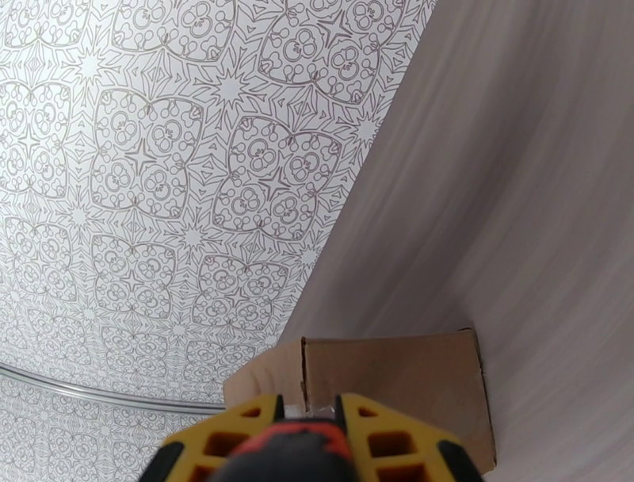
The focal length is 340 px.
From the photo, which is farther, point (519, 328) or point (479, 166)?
point (479, 166)

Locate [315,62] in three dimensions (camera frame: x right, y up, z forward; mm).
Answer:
(3, 240, 394)

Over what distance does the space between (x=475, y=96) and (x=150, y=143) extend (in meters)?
0.42

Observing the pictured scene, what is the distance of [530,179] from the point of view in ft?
0.72

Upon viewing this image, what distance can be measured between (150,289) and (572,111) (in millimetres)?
667

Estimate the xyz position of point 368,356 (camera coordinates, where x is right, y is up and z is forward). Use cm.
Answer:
(3.5, -7.3, 20.4)

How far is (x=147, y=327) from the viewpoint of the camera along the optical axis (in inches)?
24.46

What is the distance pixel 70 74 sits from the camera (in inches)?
12.22

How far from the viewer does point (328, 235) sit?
0.58 meters

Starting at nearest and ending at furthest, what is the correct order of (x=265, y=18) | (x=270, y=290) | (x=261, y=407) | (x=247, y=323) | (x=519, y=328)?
(x=261, y=407) < (x=519, y=328) < (x=265, y=18) < (x=270, y=290) < (x=247, y=323)

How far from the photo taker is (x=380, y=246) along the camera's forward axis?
0.41 m

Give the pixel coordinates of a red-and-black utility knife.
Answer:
(289, 452)

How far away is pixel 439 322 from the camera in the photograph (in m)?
0.30

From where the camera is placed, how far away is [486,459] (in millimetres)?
191

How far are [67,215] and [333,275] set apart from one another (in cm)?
45.8

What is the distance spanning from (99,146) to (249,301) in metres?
0.40

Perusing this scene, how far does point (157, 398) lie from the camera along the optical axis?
0.80 metres

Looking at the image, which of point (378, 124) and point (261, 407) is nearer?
point (261, 407)
